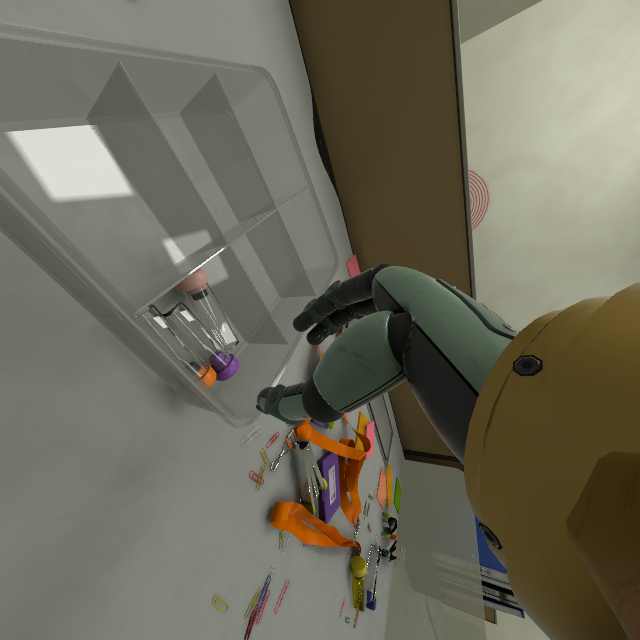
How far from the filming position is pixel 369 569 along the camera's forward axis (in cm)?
53.9

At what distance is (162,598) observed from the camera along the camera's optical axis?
0.192 metres

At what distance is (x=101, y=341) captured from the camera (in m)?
0.174

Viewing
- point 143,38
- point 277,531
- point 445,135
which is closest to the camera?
point 143,38

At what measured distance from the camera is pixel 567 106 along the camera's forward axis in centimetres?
167.7

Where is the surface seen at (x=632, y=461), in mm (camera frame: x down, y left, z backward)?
(12, -26, -21)

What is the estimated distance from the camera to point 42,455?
14.5cm

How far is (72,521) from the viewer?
0.153 meters

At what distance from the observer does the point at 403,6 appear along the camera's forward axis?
17.69 inches

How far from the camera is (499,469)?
0.039m

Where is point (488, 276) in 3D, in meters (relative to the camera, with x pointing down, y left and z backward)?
(-0.407, -1.575, -2.334)

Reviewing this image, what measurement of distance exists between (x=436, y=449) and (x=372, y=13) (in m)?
1.215

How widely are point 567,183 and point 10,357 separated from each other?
111.46 inches

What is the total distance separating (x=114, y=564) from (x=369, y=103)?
76.5 cm

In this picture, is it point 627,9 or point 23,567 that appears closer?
point 23,567

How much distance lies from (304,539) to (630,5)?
9.687 ft

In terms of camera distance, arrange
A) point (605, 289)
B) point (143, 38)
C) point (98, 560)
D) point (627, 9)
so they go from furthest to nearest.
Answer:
1. point (605, 289)
2. point (627, 9)
3. point (143, 38)
4. point (98, 560)

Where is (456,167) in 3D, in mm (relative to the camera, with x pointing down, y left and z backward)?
(-323, -289, -529)

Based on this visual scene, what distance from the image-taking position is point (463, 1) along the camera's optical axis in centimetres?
206.3

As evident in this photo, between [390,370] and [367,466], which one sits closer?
[390,370]

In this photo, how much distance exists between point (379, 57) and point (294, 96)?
20.0 cm

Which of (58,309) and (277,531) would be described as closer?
(58,309)

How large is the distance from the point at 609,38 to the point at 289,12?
7.674 ft
